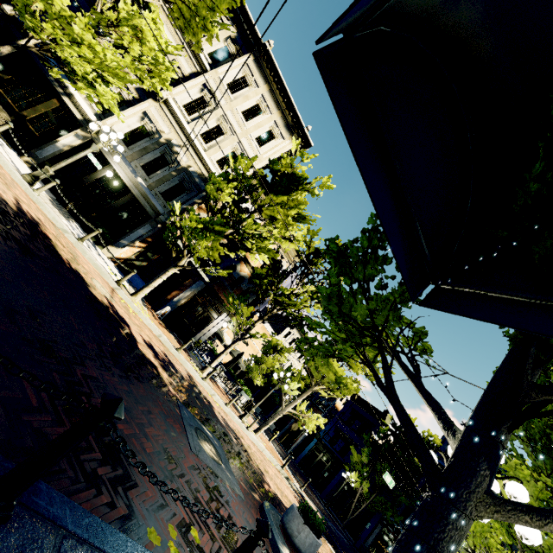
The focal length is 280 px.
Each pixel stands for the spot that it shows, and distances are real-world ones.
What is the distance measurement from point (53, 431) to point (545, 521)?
13.4 ft

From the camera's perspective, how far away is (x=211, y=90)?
20.8ft

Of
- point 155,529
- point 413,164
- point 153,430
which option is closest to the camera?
point 413,164

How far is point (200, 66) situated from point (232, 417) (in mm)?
18840

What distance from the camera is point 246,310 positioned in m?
14.5

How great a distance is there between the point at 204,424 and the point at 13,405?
6.40 metres

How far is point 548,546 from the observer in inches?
164

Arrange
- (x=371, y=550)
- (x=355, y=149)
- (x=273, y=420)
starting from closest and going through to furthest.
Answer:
(x=355, y=149), (x=273, y=420), (x=371, y=550)

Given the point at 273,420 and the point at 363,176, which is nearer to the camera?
the point at 363,176

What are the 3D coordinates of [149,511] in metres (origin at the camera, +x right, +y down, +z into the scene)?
(-1.43, 2.65, 3.12)

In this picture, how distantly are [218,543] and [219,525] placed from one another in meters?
0.48

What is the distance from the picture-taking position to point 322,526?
22.2 ft

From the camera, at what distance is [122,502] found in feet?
9.28

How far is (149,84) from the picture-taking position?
39.3 ft

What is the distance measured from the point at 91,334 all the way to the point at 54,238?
4729mm

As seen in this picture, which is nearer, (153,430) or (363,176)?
(363,176)

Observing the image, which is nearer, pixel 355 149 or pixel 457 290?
pixel 355 149

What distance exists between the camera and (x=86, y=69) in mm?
9359

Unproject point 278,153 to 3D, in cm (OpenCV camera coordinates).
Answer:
(14, -799, 1795)

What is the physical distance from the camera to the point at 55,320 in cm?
441

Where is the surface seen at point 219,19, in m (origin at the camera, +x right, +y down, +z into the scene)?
(-3.19, -14.48, 15.57)

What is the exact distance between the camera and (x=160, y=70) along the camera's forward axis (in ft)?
36.3

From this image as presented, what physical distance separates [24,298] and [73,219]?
38.4ft
